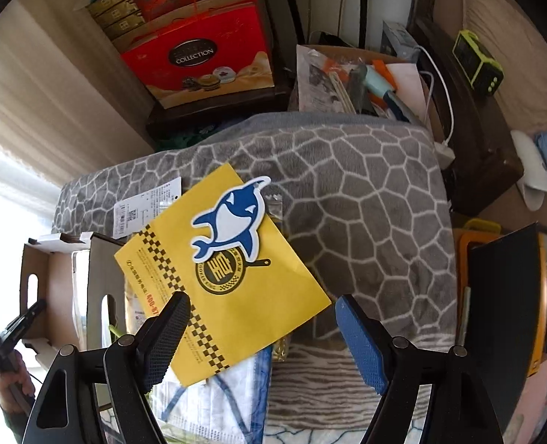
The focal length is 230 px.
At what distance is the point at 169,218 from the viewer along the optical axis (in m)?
0.163

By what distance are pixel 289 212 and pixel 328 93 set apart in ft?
1.317

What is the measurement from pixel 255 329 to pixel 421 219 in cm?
18.1

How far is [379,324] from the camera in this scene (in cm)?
8.0

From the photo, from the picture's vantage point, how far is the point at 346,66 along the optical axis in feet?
1.540

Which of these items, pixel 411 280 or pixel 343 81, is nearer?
pixel 411 280

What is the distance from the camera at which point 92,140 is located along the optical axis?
0.402 meters

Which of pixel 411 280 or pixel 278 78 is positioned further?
pixel 278 78

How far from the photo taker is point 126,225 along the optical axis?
23.4cm

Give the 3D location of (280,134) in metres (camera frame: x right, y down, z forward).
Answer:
(0.009, -0.098, 0.243)

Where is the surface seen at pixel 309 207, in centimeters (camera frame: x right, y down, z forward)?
(3.3, -1.3, 20.9)

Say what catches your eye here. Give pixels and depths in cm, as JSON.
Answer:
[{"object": "white mask packet", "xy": [217, 406], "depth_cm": 11.8}, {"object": "printed label sheet", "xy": [146, 207], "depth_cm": 23.7}, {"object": "blue whale sticker", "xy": [228, 218], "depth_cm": 15.8}, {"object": "grey patterned blanket", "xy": [361, 210], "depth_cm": 20.1}, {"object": "yellow packet", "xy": [232, 284], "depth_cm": 14.5}, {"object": "red gift box", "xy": [198, 70], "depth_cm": 44.6}]

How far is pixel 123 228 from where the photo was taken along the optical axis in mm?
234

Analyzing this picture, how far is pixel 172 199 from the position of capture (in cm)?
23.1

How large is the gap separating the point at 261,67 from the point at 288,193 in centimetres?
42.6

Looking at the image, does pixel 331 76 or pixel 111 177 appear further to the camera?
pixel 331 76

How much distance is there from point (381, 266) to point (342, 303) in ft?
0.335

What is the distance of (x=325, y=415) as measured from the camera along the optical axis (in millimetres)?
144
